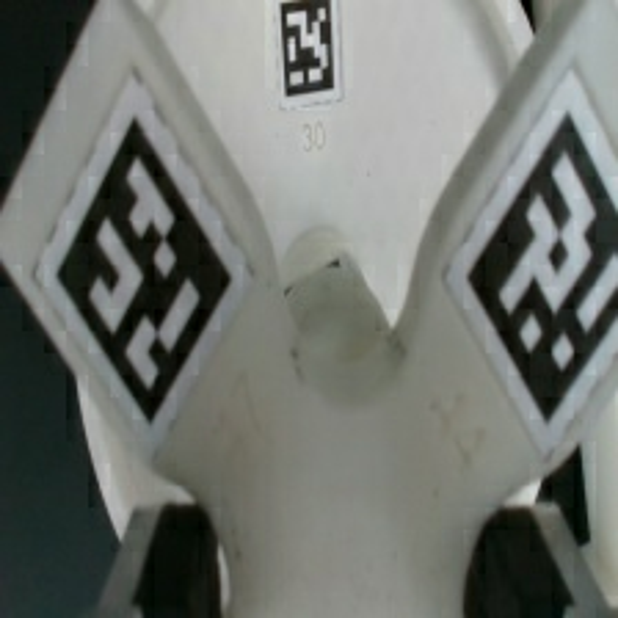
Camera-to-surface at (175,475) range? 6.9 centimetres
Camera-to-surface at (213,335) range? 6.5 centimetres
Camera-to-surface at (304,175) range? 17.7 centimetres
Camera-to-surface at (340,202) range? 17.9 centimetres
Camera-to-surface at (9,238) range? 6.2 centimetres
